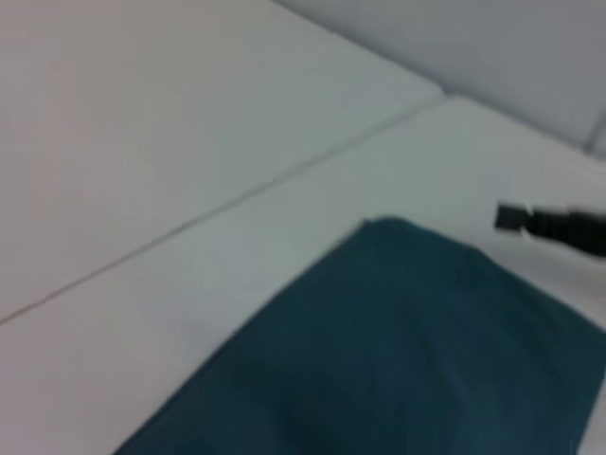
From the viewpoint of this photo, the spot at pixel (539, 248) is 544mm away.
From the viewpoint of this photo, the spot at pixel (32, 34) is 701mm away.
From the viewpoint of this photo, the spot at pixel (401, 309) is 442mm away.
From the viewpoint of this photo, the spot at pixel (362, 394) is 381mm away.
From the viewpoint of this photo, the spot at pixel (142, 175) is 525mm away.
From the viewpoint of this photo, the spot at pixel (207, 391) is 366mm away.
